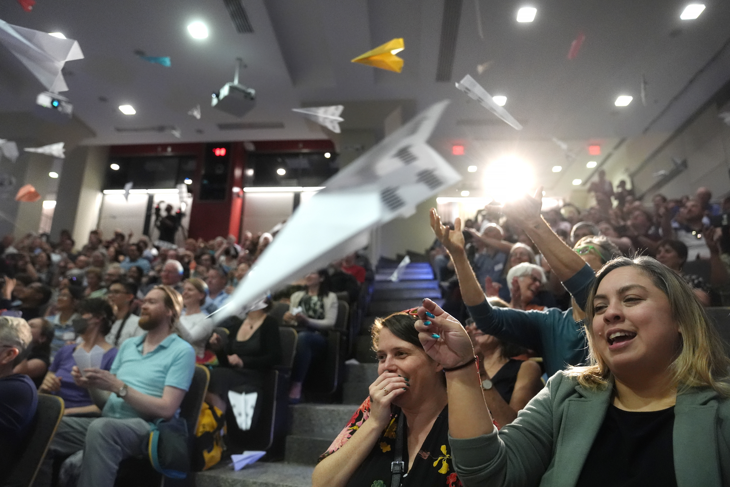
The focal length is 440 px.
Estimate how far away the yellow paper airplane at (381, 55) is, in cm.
186.5
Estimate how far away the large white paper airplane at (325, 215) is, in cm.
43.0
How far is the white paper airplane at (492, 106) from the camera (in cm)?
124.1
